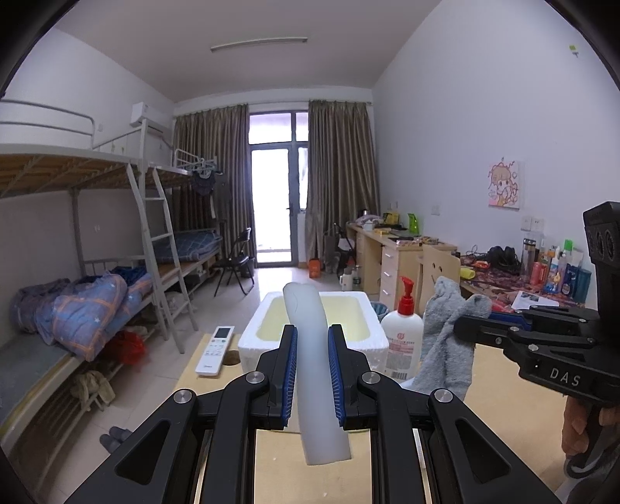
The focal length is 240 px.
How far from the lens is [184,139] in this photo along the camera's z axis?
309.7cm

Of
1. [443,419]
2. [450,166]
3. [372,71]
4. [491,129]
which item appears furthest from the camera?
[372,71]

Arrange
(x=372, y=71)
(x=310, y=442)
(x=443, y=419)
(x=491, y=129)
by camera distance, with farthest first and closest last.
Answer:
(x=372, y=71) → (x=491, y=129) → (x=310, y=442) → (x=443, y=419)

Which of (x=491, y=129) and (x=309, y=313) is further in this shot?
(x=491, y=129)

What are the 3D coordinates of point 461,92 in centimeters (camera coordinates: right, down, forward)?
(117.7, -138.7, 120.0)

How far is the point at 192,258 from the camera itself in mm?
2671

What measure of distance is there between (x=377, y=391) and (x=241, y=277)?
3428mm

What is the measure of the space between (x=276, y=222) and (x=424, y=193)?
7.838 ft

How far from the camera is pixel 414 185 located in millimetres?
2352

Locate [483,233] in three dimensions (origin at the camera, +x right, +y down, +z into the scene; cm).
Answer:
(120.9, -25.1, 135.4)

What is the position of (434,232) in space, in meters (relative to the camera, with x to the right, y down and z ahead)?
(1.171, -0.355, 2.055)

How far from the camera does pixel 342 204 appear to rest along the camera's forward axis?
3566 millimetres

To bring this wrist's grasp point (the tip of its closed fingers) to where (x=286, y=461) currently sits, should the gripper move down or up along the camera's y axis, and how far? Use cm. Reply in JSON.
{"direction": "down", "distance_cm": 22.2}

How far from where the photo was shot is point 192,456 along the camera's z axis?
48mm

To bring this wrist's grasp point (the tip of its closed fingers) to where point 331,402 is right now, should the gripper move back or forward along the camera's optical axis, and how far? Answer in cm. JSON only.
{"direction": "back", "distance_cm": 3.3}

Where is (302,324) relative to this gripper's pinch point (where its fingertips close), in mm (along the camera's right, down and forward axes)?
(-5, -5, -4)

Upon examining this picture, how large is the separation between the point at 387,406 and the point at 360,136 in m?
3.947

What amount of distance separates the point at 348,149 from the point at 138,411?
155.06 inches

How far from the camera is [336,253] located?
3.334 metres

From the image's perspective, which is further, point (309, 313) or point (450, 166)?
point (450, 166)

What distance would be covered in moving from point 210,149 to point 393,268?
3.247 metres

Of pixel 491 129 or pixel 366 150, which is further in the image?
pixel 366 150

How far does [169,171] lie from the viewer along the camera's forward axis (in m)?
1.878

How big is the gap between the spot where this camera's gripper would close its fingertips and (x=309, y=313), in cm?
1.0

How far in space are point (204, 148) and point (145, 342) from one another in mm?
2989

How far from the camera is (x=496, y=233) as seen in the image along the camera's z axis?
3.995 ft

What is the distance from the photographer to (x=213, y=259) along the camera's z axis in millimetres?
3301
